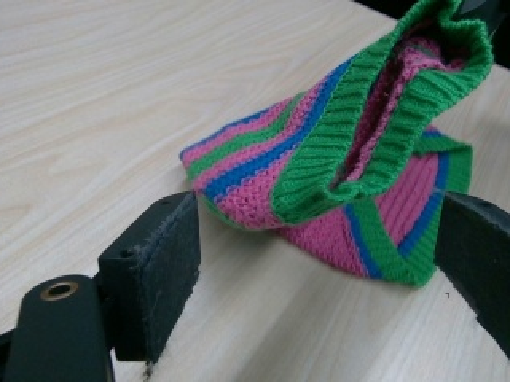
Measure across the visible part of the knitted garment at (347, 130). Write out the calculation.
Physical span ≈ 12.4 cm
Opposite edges: (217, 213), (489, 41)
Span in the image = √((489 − 217)² + (213 − 41)²) = 322 px
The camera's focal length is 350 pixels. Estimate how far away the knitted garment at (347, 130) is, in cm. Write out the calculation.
Distance from the camera = focal length × physical span / span in the image = 350 × 12.4 / 322 = 13.5 cm
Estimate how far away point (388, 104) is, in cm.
12.4
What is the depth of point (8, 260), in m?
0.151
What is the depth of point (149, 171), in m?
0.200
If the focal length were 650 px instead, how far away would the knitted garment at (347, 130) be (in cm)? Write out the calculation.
Distance from the camera = focal length × physical span / span in the image = 650 × 12.4 / 322 = 25.0 cm
